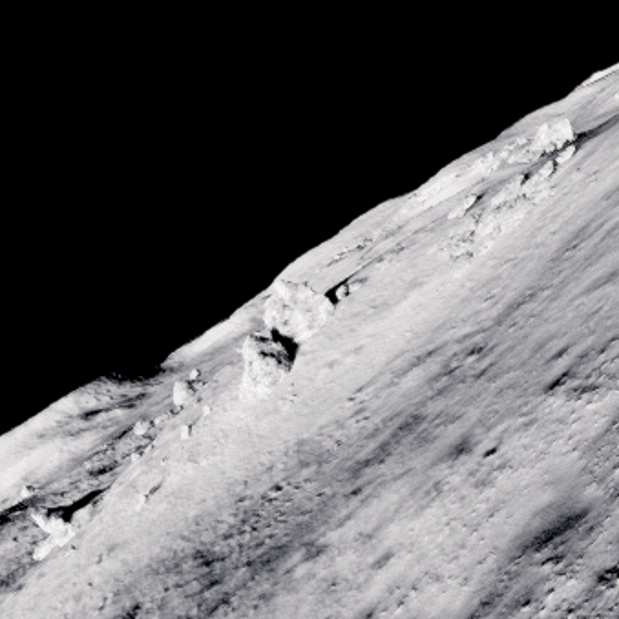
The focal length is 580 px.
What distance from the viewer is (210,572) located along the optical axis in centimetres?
1717

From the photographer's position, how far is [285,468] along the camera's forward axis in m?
20.5

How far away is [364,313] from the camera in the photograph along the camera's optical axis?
90.3 feet

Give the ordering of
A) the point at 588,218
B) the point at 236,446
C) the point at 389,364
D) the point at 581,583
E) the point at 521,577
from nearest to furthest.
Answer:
1. the point at 581,583
2. the point at 521,577
3. the point at 588,218
4. the point at 389,364
5. the point at 236,446

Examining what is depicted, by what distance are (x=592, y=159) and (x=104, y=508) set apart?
98.9ft

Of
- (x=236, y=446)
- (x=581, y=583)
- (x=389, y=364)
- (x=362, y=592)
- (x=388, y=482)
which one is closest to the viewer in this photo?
(x=581, y=583)

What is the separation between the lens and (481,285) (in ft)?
63.0

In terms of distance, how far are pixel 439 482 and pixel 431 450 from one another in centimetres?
169

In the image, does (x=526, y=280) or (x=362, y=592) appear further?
(x=526, y=280)

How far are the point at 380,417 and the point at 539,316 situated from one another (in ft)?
20.3

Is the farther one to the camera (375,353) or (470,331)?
(375,353)

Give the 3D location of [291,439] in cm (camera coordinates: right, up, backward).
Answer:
(-44, -475, -2310)

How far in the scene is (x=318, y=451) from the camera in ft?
63.0

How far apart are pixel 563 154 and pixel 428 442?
53.8 feet

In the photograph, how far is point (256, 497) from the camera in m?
20.0

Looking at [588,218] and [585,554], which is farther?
[588,218]

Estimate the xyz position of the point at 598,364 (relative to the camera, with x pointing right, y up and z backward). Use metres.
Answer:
(3.98, -0.76, -7.59)

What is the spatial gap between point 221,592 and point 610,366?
11.3 meters

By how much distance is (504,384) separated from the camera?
10509 millimetres

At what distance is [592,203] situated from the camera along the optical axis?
15.5 meters

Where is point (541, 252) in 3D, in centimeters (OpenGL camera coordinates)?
(693, 166, -1636)

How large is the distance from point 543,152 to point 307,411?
26303 mm

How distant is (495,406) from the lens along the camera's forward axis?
9956 mm
